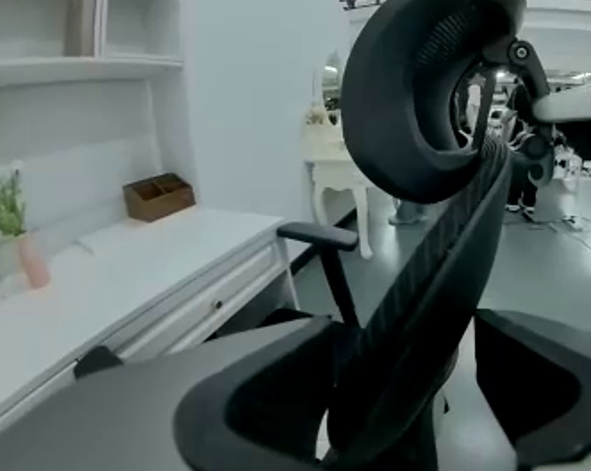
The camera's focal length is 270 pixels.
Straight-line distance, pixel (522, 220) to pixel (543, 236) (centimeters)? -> 40.7 centimeters
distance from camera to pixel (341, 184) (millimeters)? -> 1903 millimeters
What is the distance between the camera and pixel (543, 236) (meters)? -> 1.705 meters
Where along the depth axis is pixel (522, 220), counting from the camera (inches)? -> 81.0 inches
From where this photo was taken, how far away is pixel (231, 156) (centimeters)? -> 129.3 centimeters
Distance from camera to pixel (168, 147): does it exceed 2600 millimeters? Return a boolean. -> false
